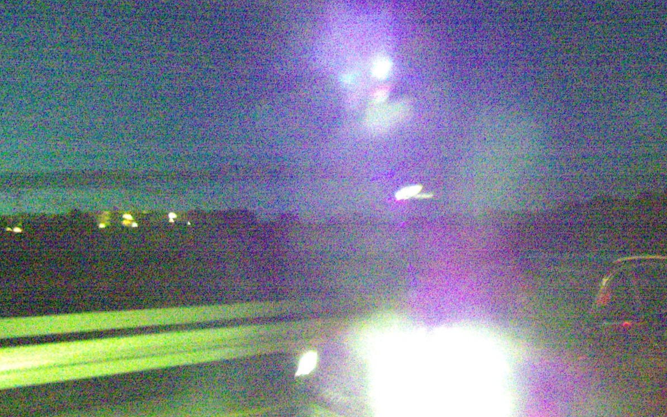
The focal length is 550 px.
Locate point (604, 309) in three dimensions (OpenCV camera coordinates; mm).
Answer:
(2373, 853, 4551)

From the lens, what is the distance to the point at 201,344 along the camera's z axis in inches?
1982

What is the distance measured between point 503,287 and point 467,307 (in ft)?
1.22

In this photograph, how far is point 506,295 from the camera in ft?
15.9

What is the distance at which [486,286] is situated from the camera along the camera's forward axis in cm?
500

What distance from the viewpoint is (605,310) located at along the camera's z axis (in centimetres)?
412

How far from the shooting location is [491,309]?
4354 mm

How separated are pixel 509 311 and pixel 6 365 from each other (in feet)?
300

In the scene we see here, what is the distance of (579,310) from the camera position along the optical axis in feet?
14.7

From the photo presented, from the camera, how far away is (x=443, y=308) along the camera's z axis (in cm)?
456

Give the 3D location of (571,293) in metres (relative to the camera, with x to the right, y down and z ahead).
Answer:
(2.56, 0.87, 5.62)

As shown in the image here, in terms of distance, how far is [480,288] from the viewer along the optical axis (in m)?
4.91

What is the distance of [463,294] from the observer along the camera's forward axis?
492cm

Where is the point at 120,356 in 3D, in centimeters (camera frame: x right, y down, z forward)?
(-1839, 1272, 5102)
